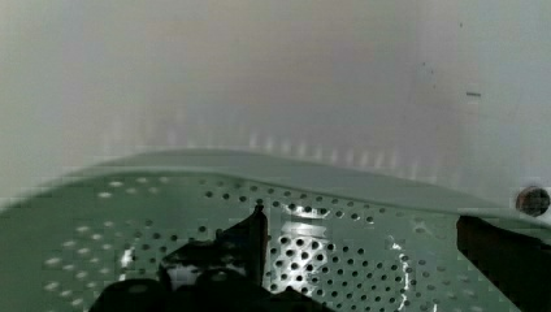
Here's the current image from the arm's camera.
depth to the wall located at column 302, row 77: 20 cm
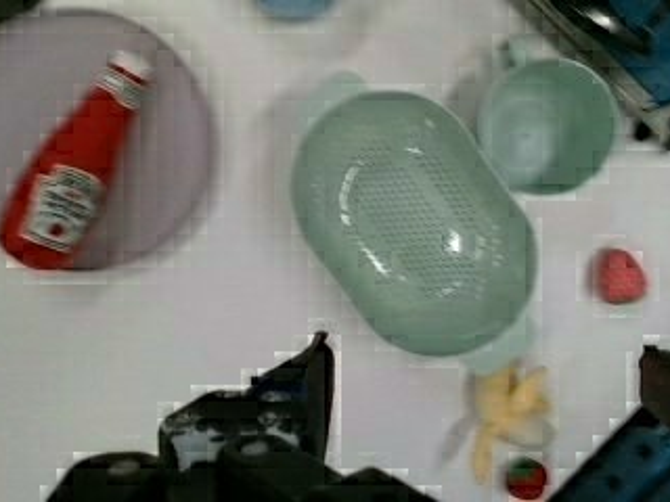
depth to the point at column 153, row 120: 54 cm
